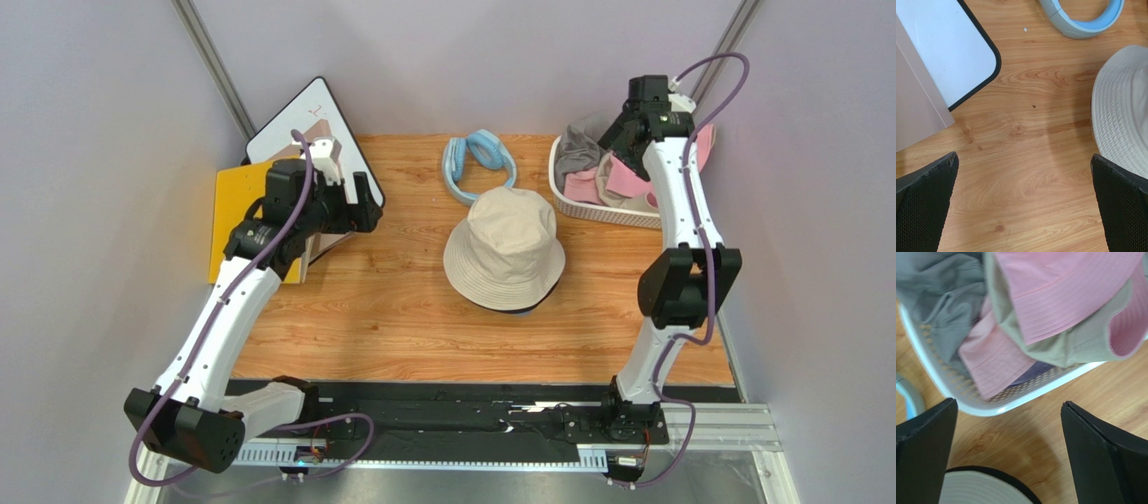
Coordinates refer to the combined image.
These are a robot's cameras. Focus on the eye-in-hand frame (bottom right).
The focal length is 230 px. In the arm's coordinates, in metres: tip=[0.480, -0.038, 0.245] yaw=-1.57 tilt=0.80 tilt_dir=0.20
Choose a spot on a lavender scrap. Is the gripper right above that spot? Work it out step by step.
Lavender scrap: at (1035, 370)
Where the gripper would land: (1035, 377)
Offset right in the image ~ -0.001 m
Offset up in the image ~ 0.010 m
Image right, in the arm's axes = (cos(yaw), sin(yaw)) = (cos(-1.57), sin(-1.57)) = (0.001, -1.000)
Image up, in the arm's axes = (-sin(yaw), cos(yaw)) = (1.000, 0.001)
Move = offset right * image right + offset up * image up = -0.001 * (0.001, -1.000) + 0.010 * (1.000, 0.001) = (0.010, 0.001) m
New position = tip + move = (0.480, -0.038) + (0.010, 0.001) = (0.490, -0.037) m
Distance to move = sqrt(0.010**2 + 0.001**2) = 0.010 m
Lined up (within 0.02 m)? 0.010 < 0.02, so yes
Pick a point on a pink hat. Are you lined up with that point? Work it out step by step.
Pink hat: at (1067, 288)
Where the gripper would land: (1035, 377)
Offset right in the image ~ 0.042 m
Offset up in the image ~ 0.112 m
Image right, in the arm's axes = (cos(yaw), sin(yaw)) = (cos(-1.57), sin(-1.57)) = (0.001, -1.000)
Image up, in the arm's axes = (-sin(yaw), cos(yaw)) = (1.000, 0.001)
Move = offset right * image right + offset up * image up = 0.042 * (0.001, -1.000) + 0.112 * (1.000, 0.001) = (0.112, -0.042) m
New position = tip + move = (0.480, -0.038) + (0.112, -0.042) = (0.592, -0.080) m
Distance to move = sqrt(0.112**2 + (-0.042)**2) = 0.120 m
Lined up (within 0.02 m)? 0.120 >= 0.02, so no
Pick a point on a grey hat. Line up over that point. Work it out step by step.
Grey hat: at (935, 288)
Where the gripper would land: (1035, 377)
Offset right in the image ~ -0.128 m
Offset up in the image ~ 0.120 m
Image right, in the arm's axes = (cos(yaw), sin(yaw)) = (cos(-1.57), sin(-1.57)) = (0.001, -1.000)
Image up, in the arm's axes = (-sin(yaw), cos(yaw)) = (1.000, 0.001)
Move = offset right * image right + offset up * image up = -0.128 * (0.001, -1.000) + 0.120 * (1.000, 0.001) = (0.120, 0.128) m
New position = tip + move = (0.480, -0.038) + (0.120, 0.128) = (0.600, 0.090) m
Distance to move = sqrt(0.120**2 + 0.128**2) = 0.175 m
Lined up before the move (within 0.02 m)? 0.175 >= 0.02, so no
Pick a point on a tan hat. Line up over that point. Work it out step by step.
Tan hat: at (1082, 341)
Where the gripper would land: (1035, 377)
Offset right in the image ~ 0.059 m
Offset up in the image ~ 0.046 m
Image right, in the arm's axes = (cos(yaw), sin(yaw)) = (cos(-1.57), sin(-1.57)) = (0.001, -1.000)
Image up, in the arm's axes = (-sin(yaw), cos(yaw)) = (1.000, 0.001)
Move = offset right * image right + offset up * image up = 0.059 * (0.001, -1.000) + 0.046 * (1.000, 0.001) = (0.046, -0.059) m
New position = tip + move = (0.480, -0.038) + (0.046, -0.059) = (0.526, -0.097) m
Distance to move = sqrt(0.046**2 + (-0.059)**2) = 0.075 m
Lined up before the move (within 0.02 m)? 0.075 >= 0.02, so no
